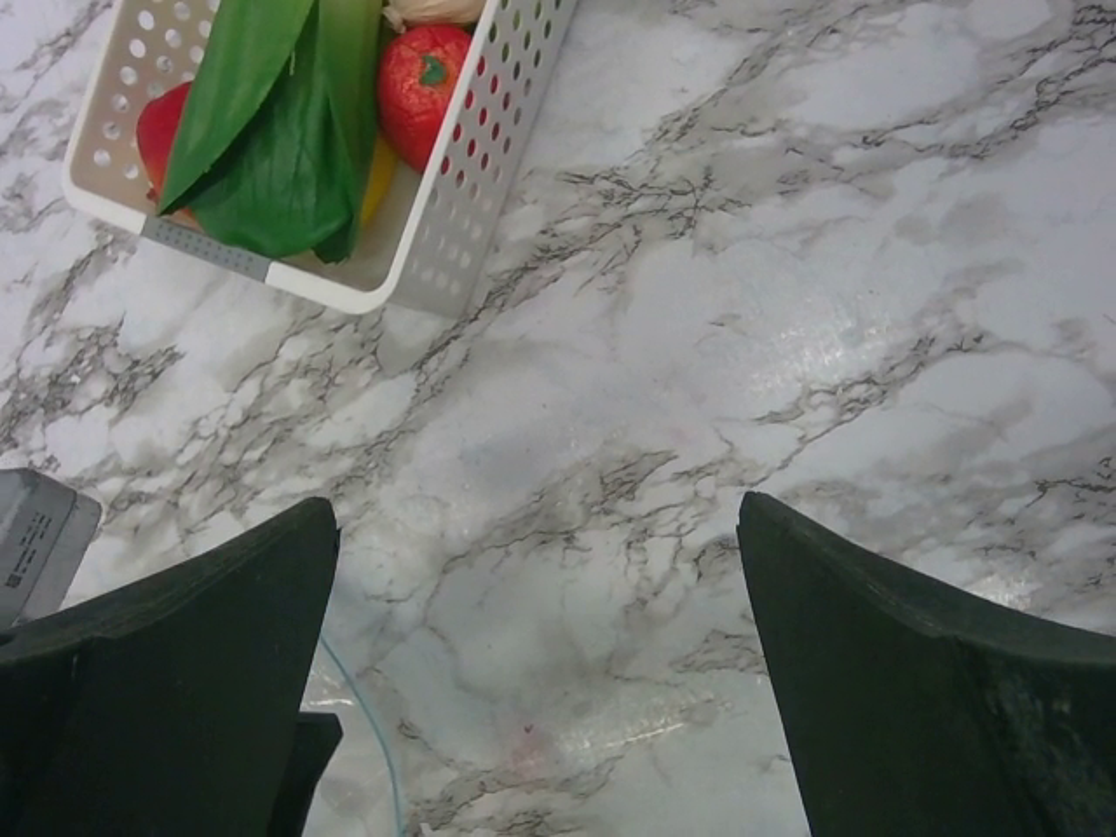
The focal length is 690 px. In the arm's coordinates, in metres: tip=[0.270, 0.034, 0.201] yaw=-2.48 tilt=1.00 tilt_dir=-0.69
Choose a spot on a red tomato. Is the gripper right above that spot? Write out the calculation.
Red tomato: pixel (421, 65)
Spot straight below the gripper: (677, 498)
Offset right in the image ≈ -0.094 m
Offset up in the image ≈ 0.190 m
Image right, in the arm's axes = (cos(yaw), sin(yaw)) = (cos(-2.48), sin(-2.48)) = (-0.789, -0.614)
Image up, in the arm's axes = (-sin(yaw), cos(yaw)) = (0.614, -0.789)
Move = offset right × image right + offset up × image up = -0.094 × (-0.789, -0.614) + 0.190 × (0.614, -0.789) = (0.191, -0.092) m
New position = tip + move = (0.270, 0.034) + (0.191, -0.092) = (0.461, -0.058) m
Length of the move = √(0.191² + (-0.092)²) = 0.212 m
Lined up (within 0.02 m)? 0.212 ≥ 0.02, so no
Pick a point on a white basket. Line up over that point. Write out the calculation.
White basket: pixel (424, 244)
Spot straight below the gripper: (677, 498)
Offset right in the image ≈ -0.093 m
Offset up in the image ≈ 0.110 m
Image right, in the arm's axes = (cos(yaw), sin(yaw)) = (cos(-2.48), sin(-2.48)) = (-0.789, -0.614)
Image up, in the arm's axes = (-sin(yaw), cos(yaw)) = (0.614, -0.789)
Move = offset right × image right + offset up × image up = -0.093 × (-0.789, -0.614) + 0.110 × (0.614, -0.789) = (0.141, -0.030) m
New position = tip + move = (0.270, 0.034) + (0.141, -0.030) = (0.411, 0.004) m
Length of the move = √(0.141² + (-0.030)²) = 0.144 m
Lined up to begin with (within 0.02 m)? 0.144 ≥ 0.02, so no
